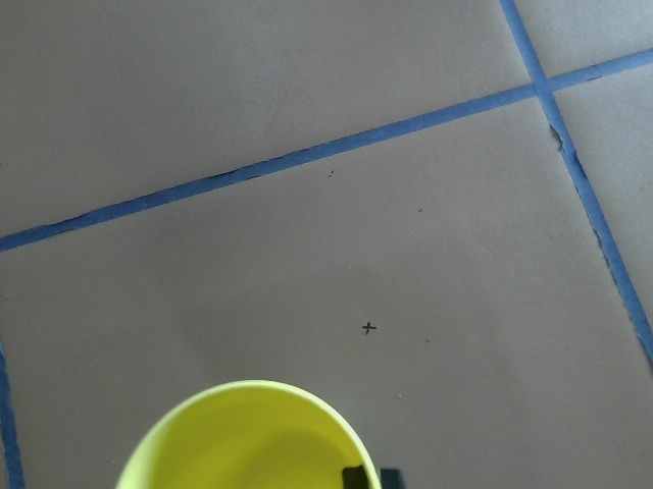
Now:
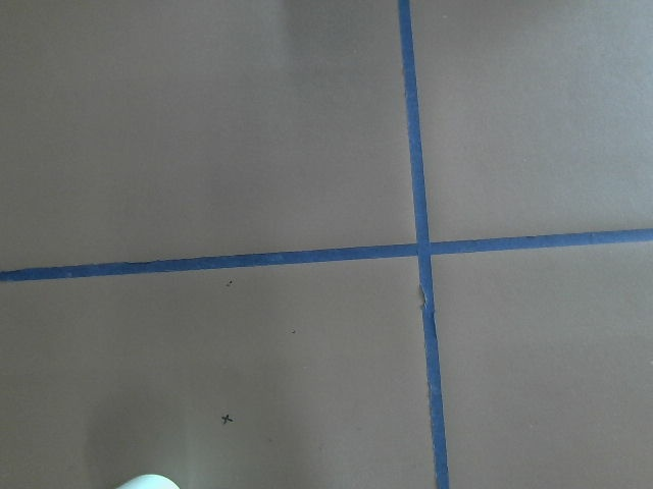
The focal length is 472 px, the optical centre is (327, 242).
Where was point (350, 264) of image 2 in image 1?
[464, 121]
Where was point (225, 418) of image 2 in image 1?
[367, 326]
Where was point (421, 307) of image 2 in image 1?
[559, 149]
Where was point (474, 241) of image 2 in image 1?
[596, 66]
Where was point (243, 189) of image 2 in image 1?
[320, 70]
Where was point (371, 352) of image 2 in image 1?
[518, 212]
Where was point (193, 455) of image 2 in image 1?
[340, 381]
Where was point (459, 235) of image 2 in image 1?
[577, 63]
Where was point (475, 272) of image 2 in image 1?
[608, 98]
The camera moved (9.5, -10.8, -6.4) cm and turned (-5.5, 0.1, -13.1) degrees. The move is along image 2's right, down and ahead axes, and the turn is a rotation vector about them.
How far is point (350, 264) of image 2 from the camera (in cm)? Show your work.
Same point in image 1: (464, 121)
Lens distortion: small
With the camera's turn undone = (464, 121) rotated by (5.5, -0.1, 13.1) degrees = (496, 107)
Parallax in y = 107 - 264 = -157 px
Pixels from centre = 107 - 242 = -135 px
Depth = (focal length * move down - pixels from centre * move ahead) / parallax = (472 * (-10.8) - (-135) * (-6.4)) / (-157) = (-5097.6 - 864) / (-157) = -5961.6 / (-157) = 38.0 cm
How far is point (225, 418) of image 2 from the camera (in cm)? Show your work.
Same point in image 1: (367, 326)
Lens distortion: small
With the camera's turn undone = (367, 326) rotated by (5.5, -0.1, 13.1) degrees = (351, 287)
Parallax in y = 287 - 418 = -131 px
Pixels from centre = 287 - 242 = 45 px
Depth = (focal length * move down - pixels from centre * move ahead) / parallax = (472 * (-10.8) - 45 * (-6.4)) / (-131) = (-5097.6 - (-288)) / (-131) = -4809.6 / (-131) = 36.7 cm
